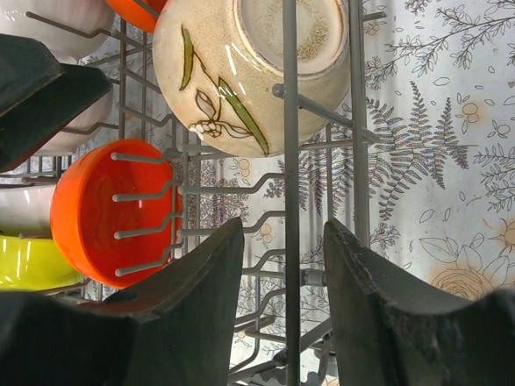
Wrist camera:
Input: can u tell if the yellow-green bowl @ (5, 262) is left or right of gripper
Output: left
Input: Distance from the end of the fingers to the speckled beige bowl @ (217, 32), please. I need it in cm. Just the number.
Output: 9.1
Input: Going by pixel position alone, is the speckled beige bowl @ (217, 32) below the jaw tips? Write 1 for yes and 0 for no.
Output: 0
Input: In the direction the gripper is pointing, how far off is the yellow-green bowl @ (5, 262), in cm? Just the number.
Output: 5.3
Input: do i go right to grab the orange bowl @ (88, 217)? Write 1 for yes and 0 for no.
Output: 0
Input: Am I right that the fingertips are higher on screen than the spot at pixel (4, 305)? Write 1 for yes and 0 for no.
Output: 1
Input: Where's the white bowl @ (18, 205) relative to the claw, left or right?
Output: left
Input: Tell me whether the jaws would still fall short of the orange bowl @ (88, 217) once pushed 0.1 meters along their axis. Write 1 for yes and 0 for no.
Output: 0
